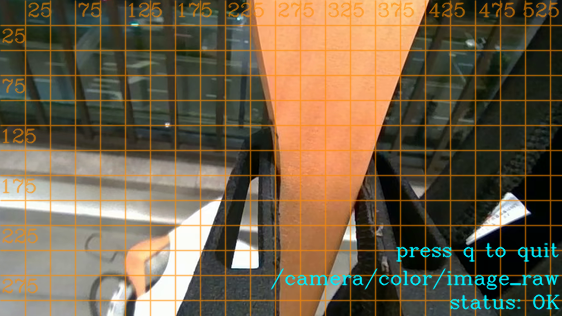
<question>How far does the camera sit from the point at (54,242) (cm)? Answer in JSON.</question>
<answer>{"answer_cm": 129.1}</answer>
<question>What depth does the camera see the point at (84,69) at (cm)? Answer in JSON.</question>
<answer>{"answer_cm": 106.9}</answer>
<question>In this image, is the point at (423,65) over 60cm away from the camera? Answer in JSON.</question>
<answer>{"answer": true}</answer>
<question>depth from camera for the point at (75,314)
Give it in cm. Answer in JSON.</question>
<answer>{"answer_cm": 114.6}</answer>
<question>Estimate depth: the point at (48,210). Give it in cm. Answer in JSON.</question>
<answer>{"answer_cm": 128.6}</answer>
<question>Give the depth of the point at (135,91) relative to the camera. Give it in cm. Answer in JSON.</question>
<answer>{"answer_cm": 111.3}</answer>
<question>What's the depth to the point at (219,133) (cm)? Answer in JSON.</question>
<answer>{"answer_cm": 117.3}</answer>
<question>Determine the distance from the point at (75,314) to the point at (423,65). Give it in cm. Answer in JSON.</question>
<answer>{"answer_cm": 113.4}</answer>
